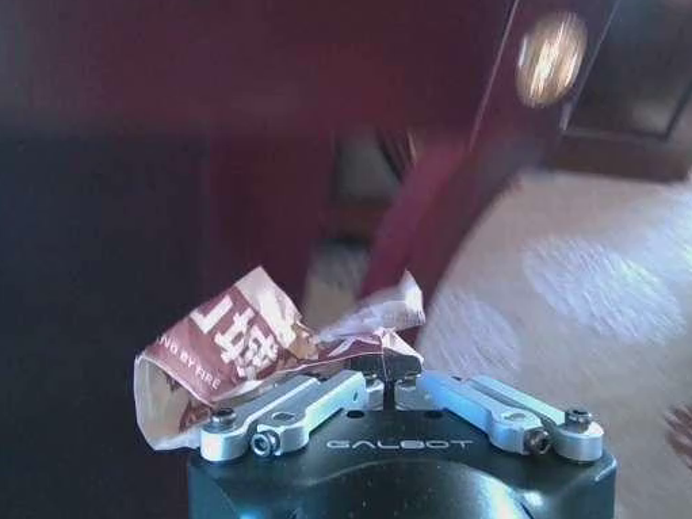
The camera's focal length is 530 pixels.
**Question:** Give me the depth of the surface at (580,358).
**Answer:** 118.7 cm

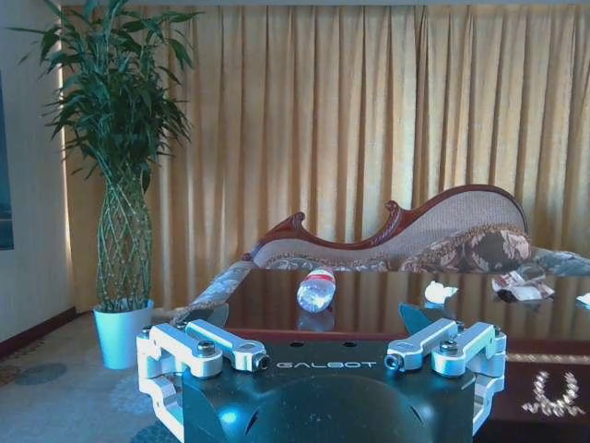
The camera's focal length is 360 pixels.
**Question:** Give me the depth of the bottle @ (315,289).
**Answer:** 69.9 cm

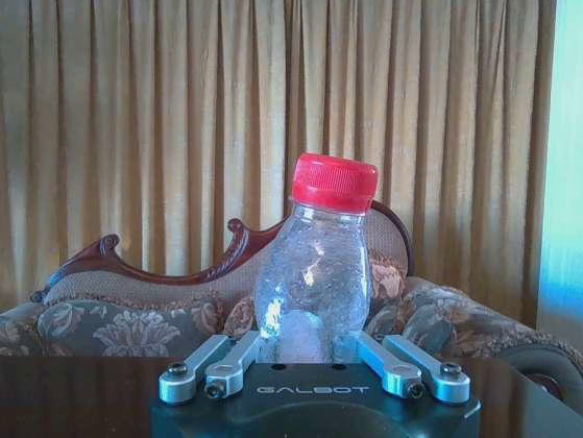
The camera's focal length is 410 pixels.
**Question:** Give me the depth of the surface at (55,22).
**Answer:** 224.3 cm

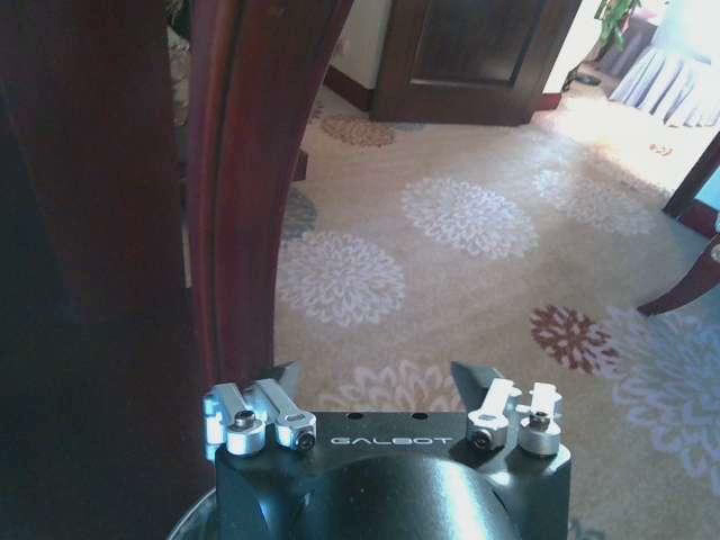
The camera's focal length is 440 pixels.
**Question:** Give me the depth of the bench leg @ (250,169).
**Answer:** 29.2 cm

